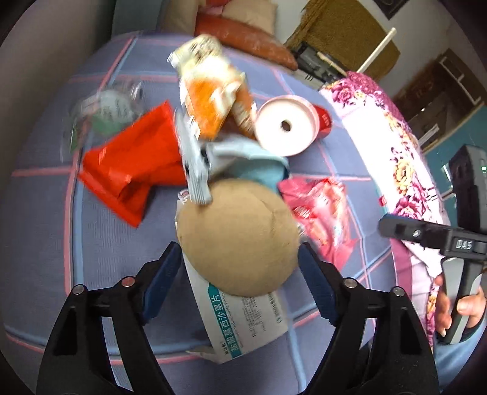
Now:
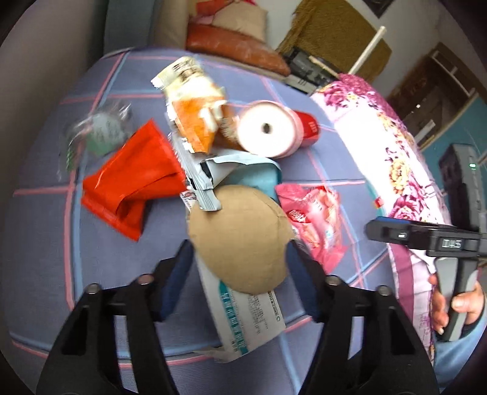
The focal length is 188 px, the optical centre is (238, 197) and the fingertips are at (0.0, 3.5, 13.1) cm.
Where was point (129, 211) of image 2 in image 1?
[133, 195]
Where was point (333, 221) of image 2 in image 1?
[341, 216]
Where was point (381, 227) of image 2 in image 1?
[395, 224]
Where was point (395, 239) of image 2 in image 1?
[408, 237]
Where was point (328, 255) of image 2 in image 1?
[337, 252]
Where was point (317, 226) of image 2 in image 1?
[324, 221]
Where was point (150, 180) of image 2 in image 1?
[159, 164]
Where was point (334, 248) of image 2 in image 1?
[344, 244]
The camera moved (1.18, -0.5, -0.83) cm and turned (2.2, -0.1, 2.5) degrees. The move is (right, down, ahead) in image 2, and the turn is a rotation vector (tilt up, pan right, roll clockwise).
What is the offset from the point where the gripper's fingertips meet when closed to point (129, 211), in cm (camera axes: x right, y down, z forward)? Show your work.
Same point in image 1: (133, 195)
Lens distortion: too large to triangulate
Depth: about 13.1 cm
Right of the camera: about -8.6 cm
Down from the camera: about 1.1 cm
Offset = (right, down, depth) - fingertips = (-8.6, 1.1, 13.1) - (0.0, 3.5, 13.1) = (-8.6, -2.4, 0.0) cm
Between the fingers? no
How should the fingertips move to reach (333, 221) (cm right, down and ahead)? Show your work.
Same point in image 1: (341, 216)
Lens distortion: too large to triangulate
Depth: about 15.9 cm
Right of the camera: about 9.0 cm
Down from the camera: about 2.2 cm
Offset = (right, down, depth) - fingertips = (9.0, 2.2, 15.9) - (0.0, 3.5, 13.1) = (9.0, -1.3, 2.8) cm
Between the fingers? no
